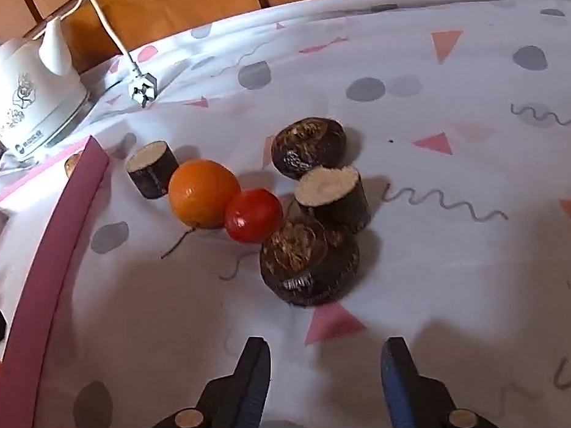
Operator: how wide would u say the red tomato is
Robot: 0.030 meters
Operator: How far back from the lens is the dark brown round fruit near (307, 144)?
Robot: 0.208 meters
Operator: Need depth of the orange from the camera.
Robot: 0.189 meters
